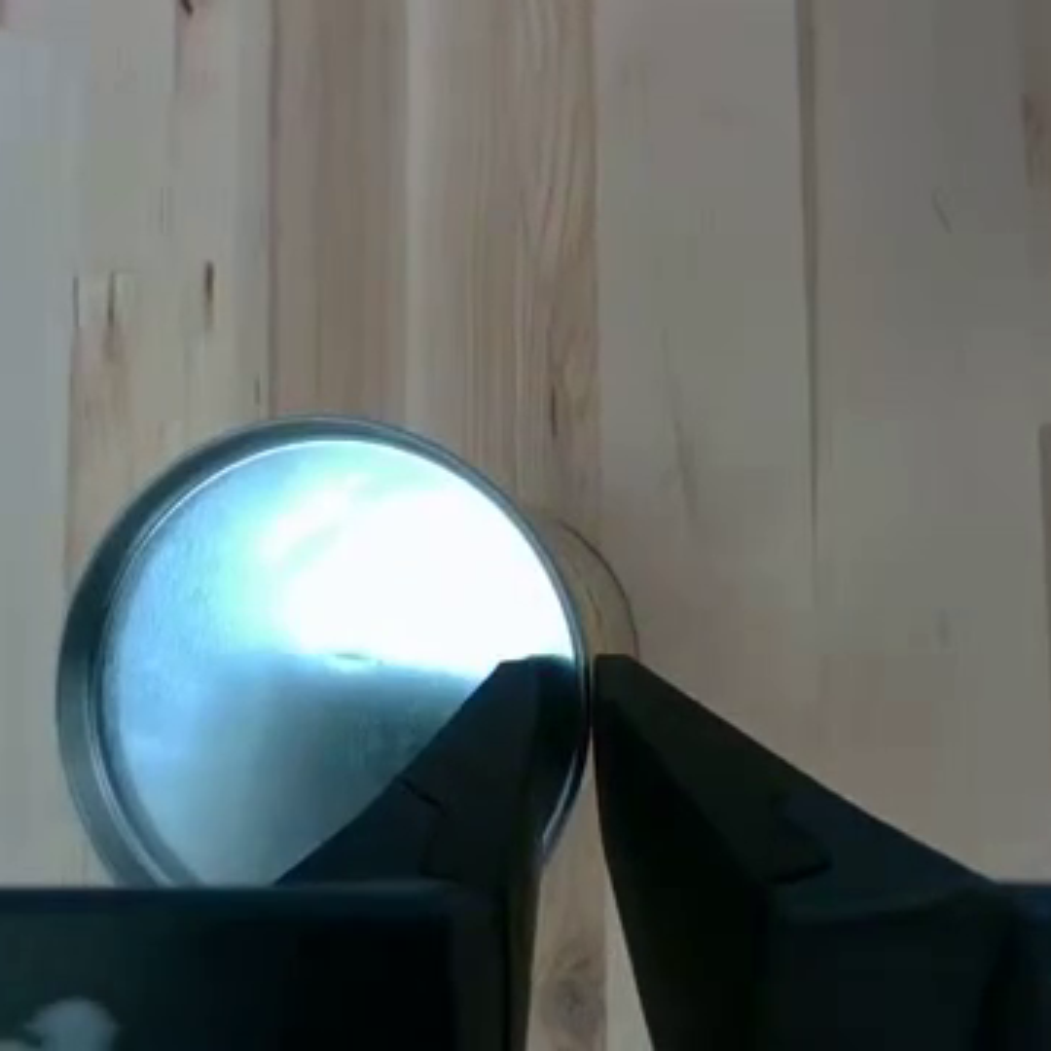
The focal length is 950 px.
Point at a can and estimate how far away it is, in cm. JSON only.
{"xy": [319, 579], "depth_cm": 11.6}
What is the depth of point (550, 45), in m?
0.214
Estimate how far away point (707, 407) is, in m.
0.200
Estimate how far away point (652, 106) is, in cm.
20.7
